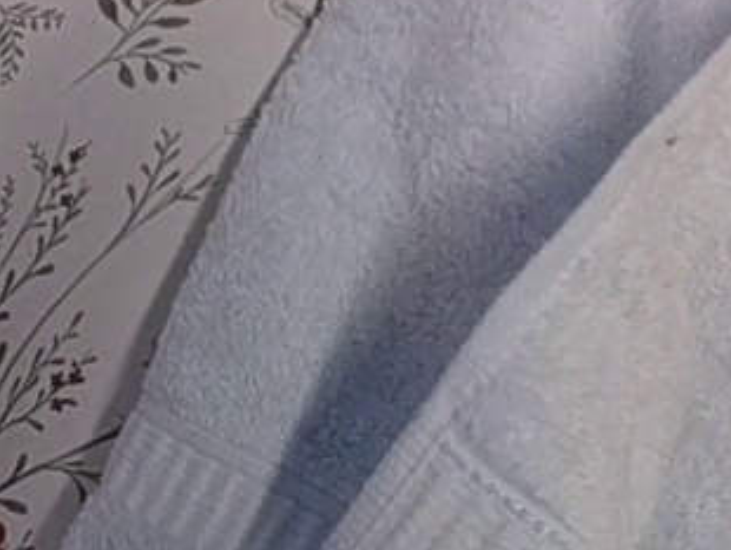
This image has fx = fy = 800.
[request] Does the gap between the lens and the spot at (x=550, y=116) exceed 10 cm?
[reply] yes
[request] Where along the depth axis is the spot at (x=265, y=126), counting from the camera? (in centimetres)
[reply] 20.2 cm
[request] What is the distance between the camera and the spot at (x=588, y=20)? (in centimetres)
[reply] 19.1 cm
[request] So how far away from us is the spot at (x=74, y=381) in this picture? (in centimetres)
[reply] 19.4 cm
